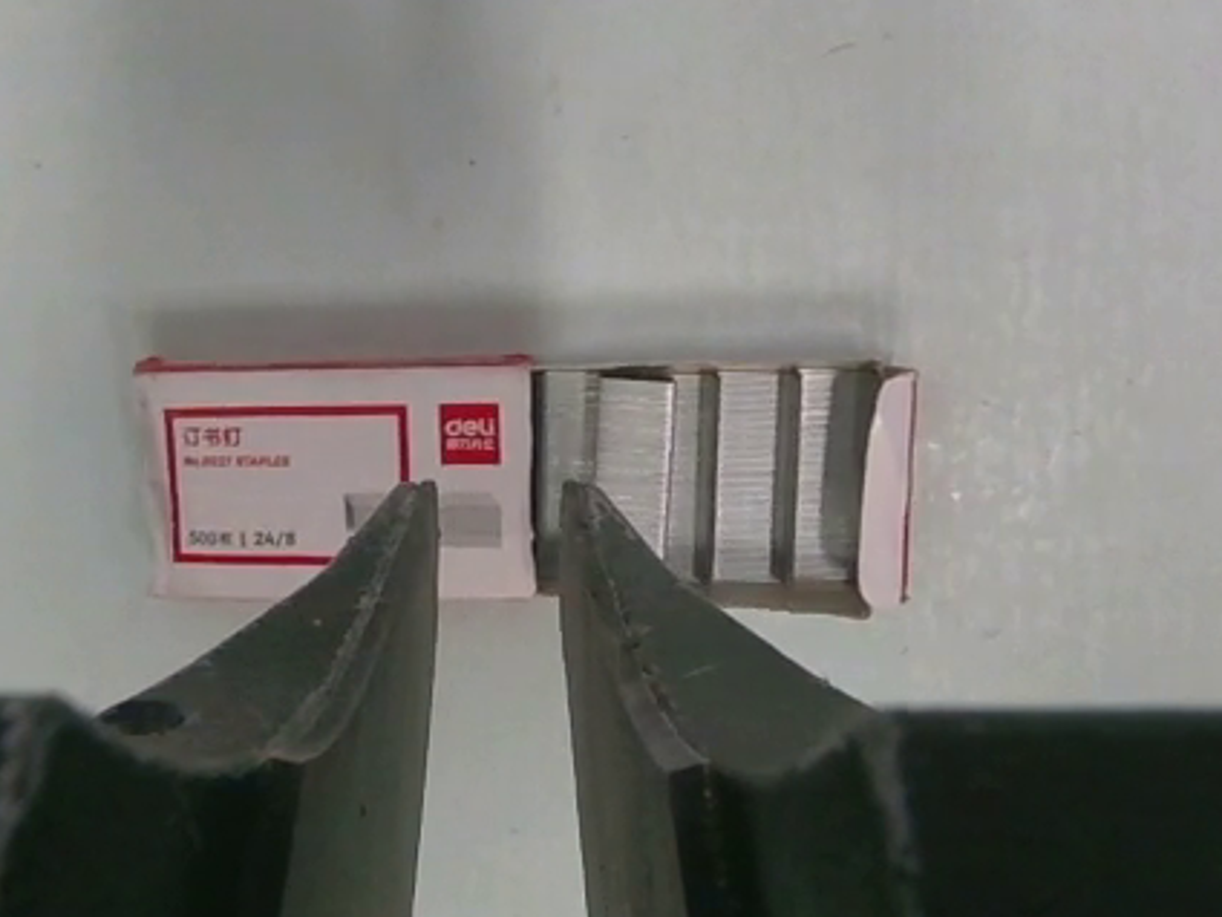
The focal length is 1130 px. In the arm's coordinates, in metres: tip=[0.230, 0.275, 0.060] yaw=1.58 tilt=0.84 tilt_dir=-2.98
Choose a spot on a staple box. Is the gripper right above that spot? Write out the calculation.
Staple box: at (520, 483)
Where the gripper would land: (529, 480)
Error right in the picture ≈ -0.002 m
Error up in the picture ≈ -0.001 m
Picture right, in the arm's axes = (cos(yaw), sin(yaw)) = (cos(1.58), sin(1.58)) = (-0.009, 1.000)
Picture up, in the arm's axes = (-sin(yaw), cos(yaw)) = (-1.000, -0.009)
Move = error right × picture right + error up × picture up = -0.002 × (-0.009, 1.000) + (-0.001) × (-1.000, -0.009) = (0.001, -0.002) m
Target = tip + move = (0.230, 0.275) + (0.001, -0.002) = (0.231, 0.273) m
Length of the move = √(0.001² + (-0.002)²) = 0.002 m
Lined up (within 0.02 m)? 0.002 < 0.02, so yes
